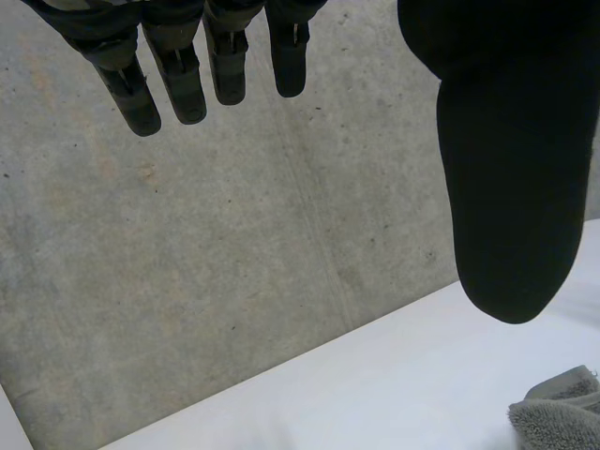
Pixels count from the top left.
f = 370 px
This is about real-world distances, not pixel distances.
The direct distance between point (389,334) and point (340,226) works out to 216 mm.
Point (389,334) appears at a camera distance of 656 mm.
Measured from the camera, the closer of point (357,412) and point (340,226) is point (357,412).
By my estimate, point (260,78) is 653 mm from the camera.
Of point (234,347) and point (337,408), the camera is closer to point (337,408).
The 3D distance between point (357,412) and point (234,347) comes to 268 mm.
